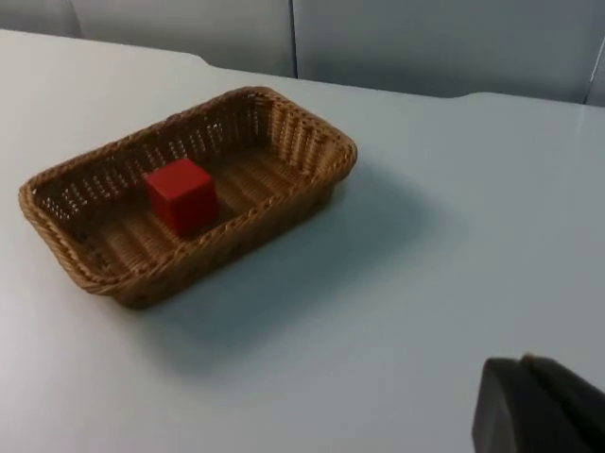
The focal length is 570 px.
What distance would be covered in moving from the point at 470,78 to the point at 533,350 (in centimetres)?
44.9

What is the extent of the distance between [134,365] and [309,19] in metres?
0.560

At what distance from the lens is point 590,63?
0.722 m

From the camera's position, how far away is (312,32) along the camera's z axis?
83.0 centimetres

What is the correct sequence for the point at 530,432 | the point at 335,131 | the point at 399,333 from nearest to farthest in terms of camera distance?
the point at 530,432
the point at 399,333
the point at 335,131

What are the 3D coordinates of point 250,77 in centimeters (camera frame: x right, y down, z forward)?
(-7.1, -23.4, 81.7)

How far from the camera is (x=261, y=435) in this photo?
42.4cm

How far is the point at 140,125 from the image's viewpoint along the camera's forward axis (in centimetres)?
73.5

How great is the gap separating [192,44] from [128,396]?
0.643 metres

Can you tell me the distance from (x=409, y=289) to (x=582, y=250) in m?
0.175

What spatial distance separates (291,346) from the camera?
0.481 m

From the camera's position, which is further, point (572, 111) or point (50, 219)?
point (572, 111)

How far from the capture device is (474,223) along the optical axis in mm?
586

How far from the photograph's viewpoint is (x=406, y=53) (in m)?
0.800

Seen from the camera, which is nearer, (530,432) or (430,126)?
(530,432)

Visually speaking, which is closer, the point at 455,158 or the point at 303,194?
the point at 303,194

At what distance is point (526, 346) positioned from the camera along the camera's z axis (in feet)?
1.558

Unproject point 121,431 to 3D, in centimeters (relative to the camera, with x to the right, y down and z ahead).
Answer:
(-13.3, 14.0, 43.1)

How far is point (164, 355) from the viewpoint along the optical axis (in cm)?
48.0

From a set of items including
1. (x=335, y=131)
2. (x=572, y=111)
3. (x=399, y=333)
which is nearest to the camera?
(x=399, y=333)

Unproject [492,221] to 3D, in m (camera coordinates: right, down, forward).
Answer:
(0.194, -0.022, 0.588)

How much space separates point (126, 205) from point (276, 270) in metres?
0.191

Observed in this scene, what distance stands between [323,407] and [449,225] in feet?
0.799
